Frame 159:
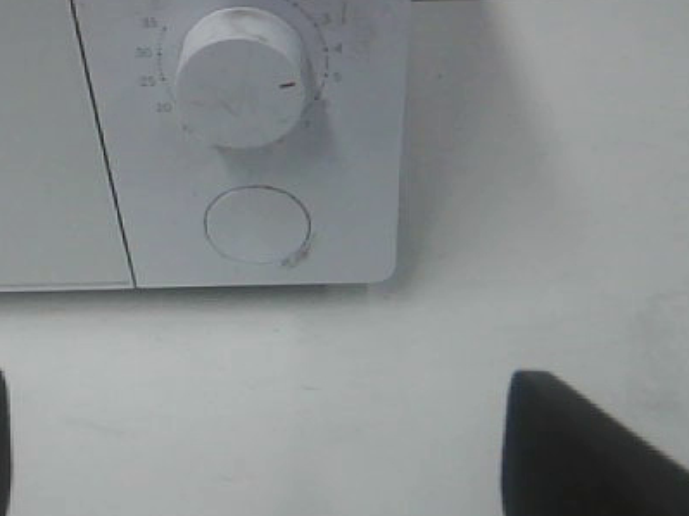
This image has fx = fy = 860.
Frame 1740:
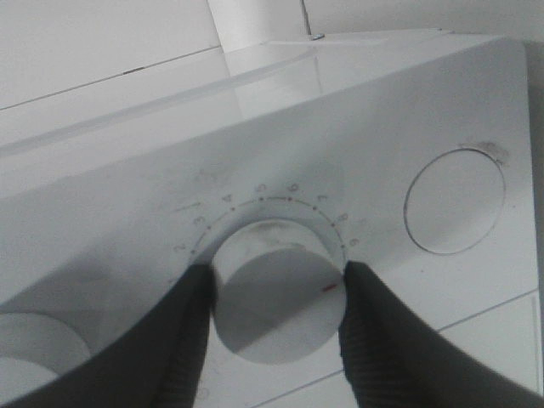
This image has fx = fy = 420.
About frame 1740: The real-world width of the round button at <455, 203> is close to 35 mm.
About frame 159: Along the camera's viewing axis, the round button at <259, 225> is 288 mm out.
